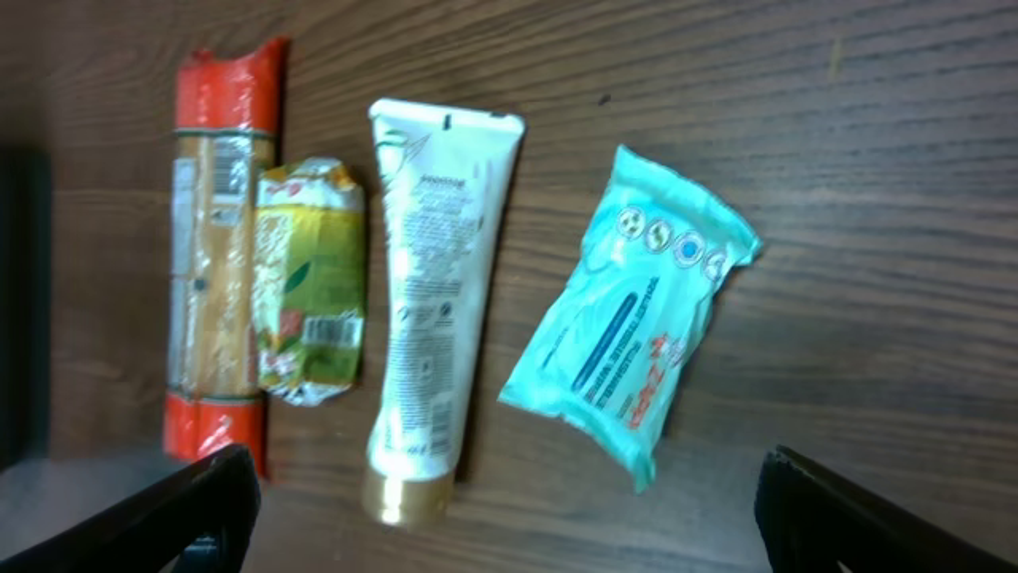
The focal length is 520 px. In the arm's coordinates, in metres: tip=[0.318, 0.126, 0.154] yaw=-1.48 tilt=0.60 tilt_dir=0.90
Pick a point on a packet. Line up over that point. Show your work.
Packet: at (665, 239)
Where the gripper would land: (648, 360)
Offset right in the picture ≈ 0.007 m
Offset up in the picture ≈ 0.050 m
Picture right, in the arm's axes = (cos(yaw), sin(yaw)) = (cos(-1.48), sin(-1.48)) = (0.091, -0.996)
Picture up, in the arm's axes = (-sin(yaw), cos(yaw)) = (0.996, 0.091)
Move = offset right × picture right + offset up × picture up = 0.007 × (0.091, -0.996) + 0.050 × (0.996, 0.091) = (0.050, -0.002) m
Target = tip + move = (0.318, 0.126) + (0.050, -0.002) = (0.368, 0.124) m
Length of the move = √(0.050² + (-0.002)²) = 0.050 m
Lined up before the move (within 0.02 m)? 0.050 ≥ 0.02, so no
